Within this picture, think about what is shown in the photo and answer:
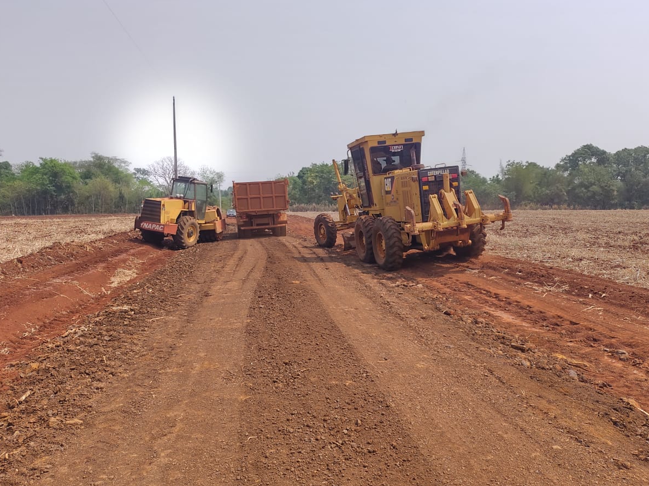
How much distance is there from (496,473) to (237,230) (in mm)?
18868

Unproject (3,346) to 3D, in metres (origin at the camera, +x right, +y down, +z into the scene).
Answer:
(-4.23, 1.37, 5.91)

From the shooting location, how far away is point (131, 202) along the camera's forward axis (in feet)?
193

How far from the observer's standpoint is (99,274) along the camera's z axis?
10.4 m

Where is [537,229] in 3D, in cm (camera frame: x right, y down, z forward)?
(941, -58, 1959)

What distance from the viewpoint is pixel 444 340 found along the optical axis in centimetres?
538

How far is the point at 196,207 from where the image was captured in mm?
17812

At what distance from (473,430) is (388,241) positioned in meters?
6.83

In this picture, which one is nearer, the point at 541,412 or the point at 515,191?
the point at 541,412

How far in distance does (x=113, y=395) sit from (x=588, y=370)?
15.3ft

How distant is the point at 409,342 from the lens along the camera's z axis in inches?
210

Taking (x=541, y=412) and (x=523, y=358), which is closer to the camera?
(x=541, y=412)

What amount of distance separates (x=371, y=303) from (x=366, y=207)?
5.81 meters

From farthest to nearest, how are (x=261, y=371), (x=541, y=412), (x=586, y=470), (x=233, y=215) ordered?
(x=233, y=215)
(x=261, y=371)
(x=541, y=412)
(x=586, y=470)

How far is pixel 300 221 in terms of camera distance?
34.4m

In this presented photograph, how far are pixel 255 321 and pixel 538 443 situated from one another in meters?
4.01

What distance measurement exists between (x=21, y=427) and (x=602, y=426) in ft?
15.1

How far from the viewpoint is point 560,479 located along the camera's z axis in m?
2.78

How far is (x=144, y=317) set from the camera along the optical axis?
22.1ft

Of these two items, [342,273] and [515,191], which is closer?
[342,273]

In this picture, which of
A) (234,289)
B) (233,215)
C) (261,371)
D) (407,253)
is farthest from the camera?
(233,215)

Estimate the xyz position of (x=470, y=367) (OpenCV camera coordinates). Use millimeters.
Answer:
(1494, 1273, 4545)

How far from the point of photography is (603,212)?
3506cm
